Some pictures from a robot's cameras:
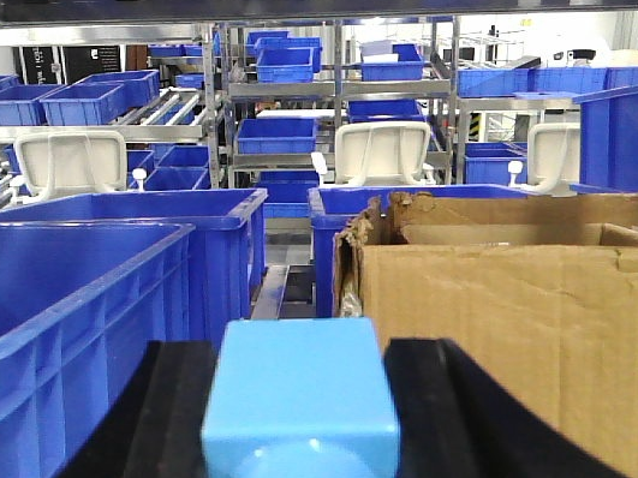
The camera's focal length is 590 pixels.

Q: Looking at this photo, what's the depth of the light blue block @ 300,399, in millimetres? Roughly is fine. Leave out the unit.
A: 86
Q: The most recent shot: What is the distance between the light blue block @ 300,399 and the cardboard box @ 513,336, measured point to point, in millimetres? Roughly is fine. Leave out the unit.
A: 267
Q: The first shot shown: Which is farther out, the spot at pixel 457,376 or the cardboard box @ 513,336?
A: cardboard box @ 513,336
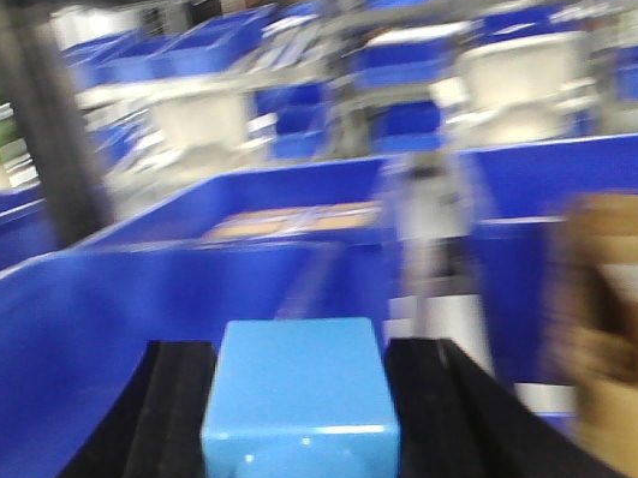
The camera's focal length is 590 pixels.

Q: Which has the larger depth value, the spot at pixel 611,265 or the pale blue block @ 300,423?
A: spot at pixel 611,265
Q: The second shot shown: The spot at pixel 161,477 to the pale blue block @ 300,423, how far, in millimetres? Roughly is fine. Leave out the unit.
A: 21
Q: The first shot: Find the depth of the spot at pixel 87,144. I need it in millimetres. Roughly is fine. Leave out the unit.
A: 2236
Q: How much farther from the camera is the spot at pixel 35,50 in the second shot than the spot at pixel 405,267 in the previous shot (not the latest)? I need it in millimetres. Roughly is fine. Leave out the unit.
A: 441
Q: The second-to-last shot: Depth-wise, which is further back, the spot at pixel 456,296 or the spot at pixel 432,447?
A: spot at pixel 456,296
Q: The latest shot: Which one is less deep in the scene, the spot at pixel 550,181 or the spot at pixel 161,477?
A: spot at pixel 161,477
